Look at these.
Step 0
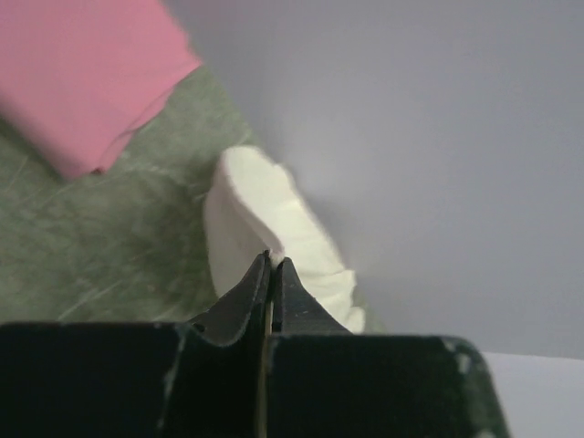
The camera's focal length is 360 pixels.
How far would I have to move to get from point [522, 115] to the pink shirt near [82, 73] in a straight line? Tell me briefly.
Around 0.454 m.

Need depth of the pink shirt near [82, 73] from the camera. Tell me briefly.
The camera is 0.280 m from the pink shirt near [82, 73].

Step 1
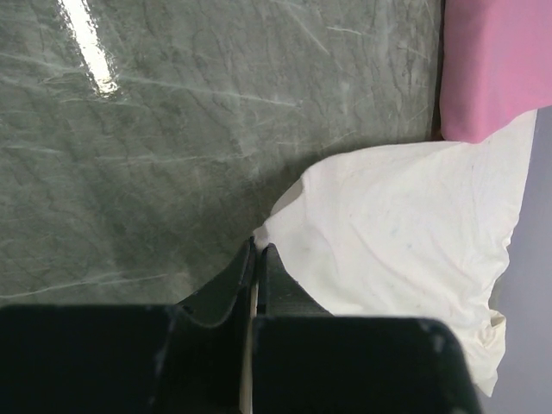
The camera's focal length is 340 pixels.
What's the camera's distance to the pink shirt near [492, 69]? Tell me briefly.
0.263 m from the camera.

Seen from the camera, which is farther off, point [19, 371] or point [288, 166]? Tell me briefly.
Point [288, 166] is deeper.

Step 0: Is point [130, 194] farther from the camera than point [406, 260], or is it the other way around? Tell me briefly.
Point [406, 260] is deeper.

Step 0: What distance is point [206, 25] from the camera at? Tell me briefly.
About 0.419 m.

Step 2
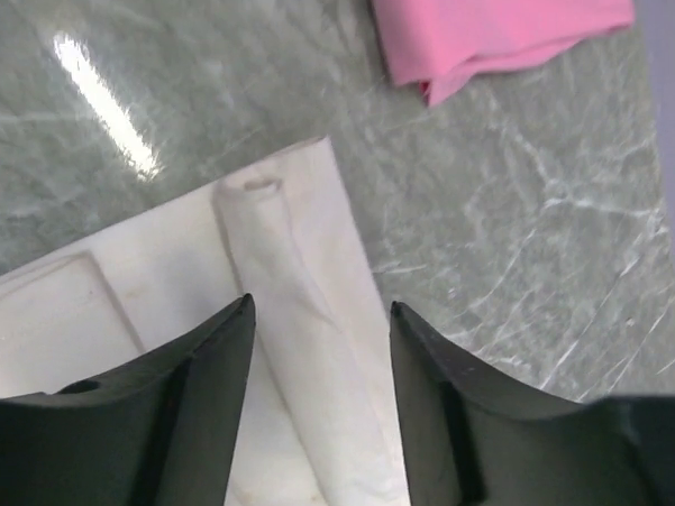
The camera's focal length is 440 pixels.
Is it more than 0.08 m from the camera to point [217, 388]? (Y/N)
Y.

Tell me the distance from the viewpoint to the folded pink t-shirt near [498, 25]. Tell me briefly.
I'd say 0.241 m.

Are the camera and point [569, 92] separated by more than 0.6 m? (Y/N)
N.

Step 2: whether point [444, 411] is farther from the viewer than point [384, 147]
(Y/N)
N.

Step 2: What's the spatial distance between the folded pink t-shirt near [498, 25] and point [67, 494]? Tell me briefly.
Estimated: 0.272 m.

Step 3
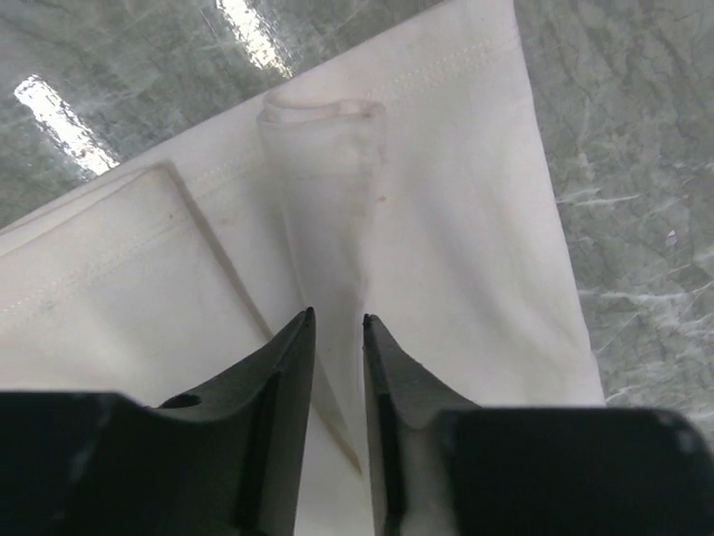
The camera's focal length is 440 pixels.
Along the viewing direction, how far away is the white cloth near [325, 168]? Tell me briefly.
The camera is 0.154 m from the white cloth near [325, 168].

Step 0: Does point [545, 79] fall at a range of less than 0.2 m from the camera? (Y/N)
N.

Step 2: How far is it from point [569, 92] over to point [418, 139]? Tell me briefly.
I'd say 0.152 m.

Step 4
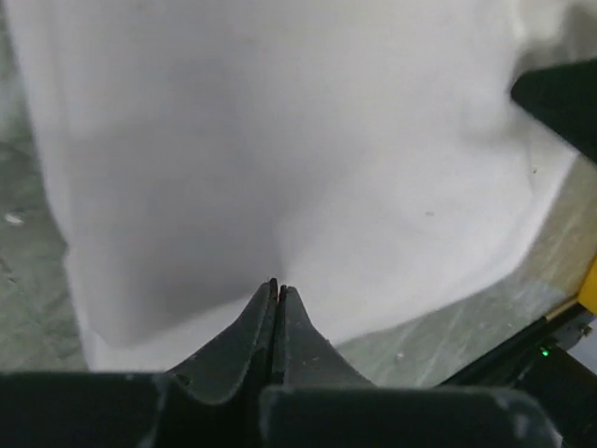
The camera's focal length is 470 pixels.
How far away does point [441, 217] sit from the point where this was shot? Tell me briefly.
It's roughly 0.214 m from the lens.

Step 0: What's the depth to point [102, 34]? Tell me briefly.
Roughly 0.298 m.

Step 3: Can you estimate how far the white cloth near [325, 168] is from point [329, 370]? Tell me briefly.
Best guess: 0.082 m.

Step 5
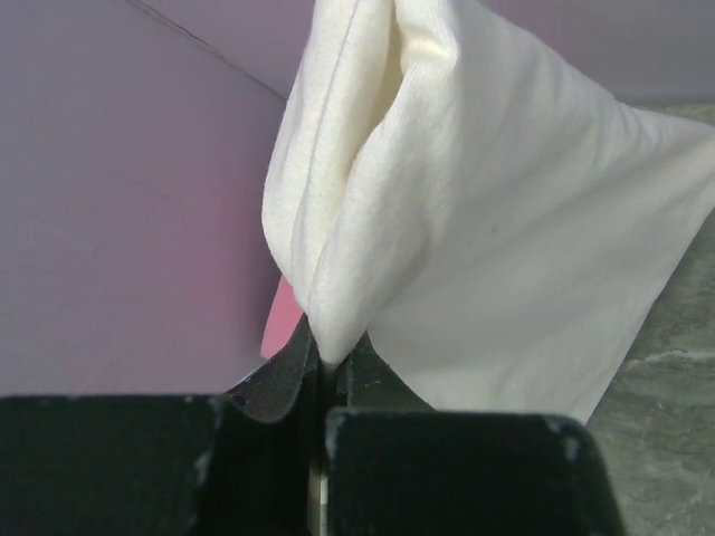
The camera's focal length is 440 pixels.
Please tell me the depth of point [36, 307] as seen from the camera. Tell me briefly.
Close to 0.267 m.

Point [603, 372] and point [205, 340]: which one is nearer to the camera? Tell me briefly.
point [603, 372]

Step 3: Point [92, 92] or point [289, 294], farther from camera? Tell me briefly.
Point [289, 294] is further.

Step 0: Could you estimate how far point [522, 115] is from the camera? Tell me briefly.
Approximately 0.411 m.

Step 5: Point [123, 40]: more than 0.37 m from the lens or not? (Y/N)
N.

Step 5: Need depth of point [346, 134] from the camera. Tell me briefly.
It's about 0.099 m away.

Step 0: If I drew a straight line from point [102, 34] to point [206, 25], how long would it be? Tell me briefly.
Looks like 0.154 m.

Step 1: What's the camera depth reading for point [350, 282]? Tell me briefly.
Its depth is about 0.302 m.

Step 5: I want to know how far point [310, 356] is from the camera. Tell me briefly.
Maybe 0.102 m.

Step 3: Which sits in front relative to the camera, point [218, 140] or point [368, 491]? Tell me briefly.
Point [218, 140].

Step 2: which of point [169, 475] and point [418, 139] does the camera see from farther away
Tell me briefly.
Point [418, 139] is further.

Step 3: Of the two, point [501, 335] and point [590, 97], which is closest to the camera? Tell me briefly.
Point [590, 97], by the look of it.

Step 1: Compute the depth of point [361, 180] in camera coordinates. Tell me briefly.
The camera is 0.269 m from point [361, 180].

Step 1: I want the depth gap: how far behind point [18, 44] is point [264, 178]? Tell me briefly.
0.088 m, approximately.

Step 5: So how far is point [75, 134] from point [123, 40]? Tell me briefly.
Roughly 0.073 m.

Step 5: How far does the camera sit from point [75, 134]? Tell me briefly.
I'd say 0.272 m.

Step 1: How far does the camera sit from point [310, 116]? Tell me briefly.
Close to 0.222 m.

